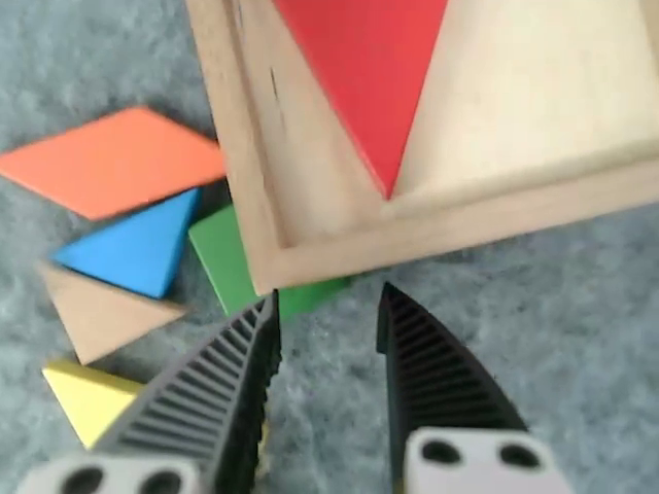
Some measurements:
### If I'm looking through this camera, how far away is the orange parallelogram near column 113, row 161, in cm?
13.2 centimetres.

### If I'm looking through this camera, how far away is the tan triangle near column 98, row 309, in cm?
13.9 centimetres.

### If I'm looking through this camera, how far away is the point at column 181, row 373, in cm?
9.3 centimetres.

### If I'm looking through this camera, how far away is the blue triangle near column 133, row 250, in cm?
13.4 centimetres.

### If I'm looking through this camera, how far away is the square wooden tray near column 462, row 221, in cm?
11.8 centimetres.

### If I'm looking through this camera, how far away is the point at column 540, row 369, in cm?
13.8 centimetres.

